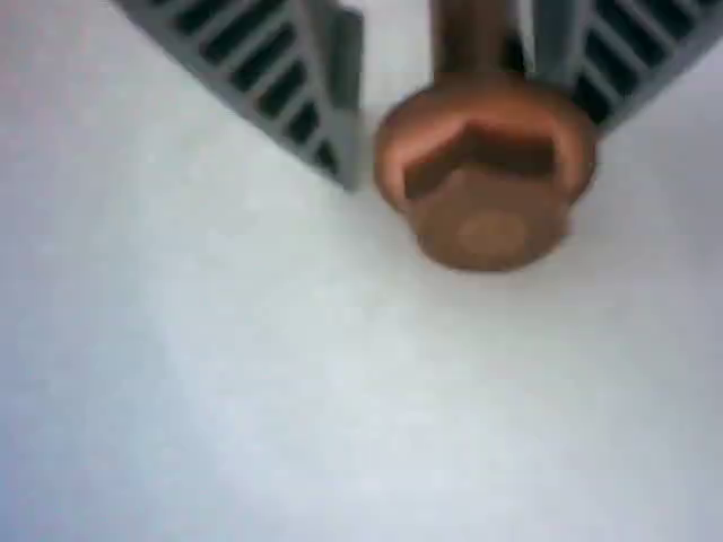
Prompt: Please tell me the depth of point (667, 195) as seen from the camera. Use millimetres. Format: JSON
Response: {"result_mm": 115}

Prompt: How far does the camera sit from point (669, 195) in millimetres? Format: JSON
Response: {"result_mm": 115}

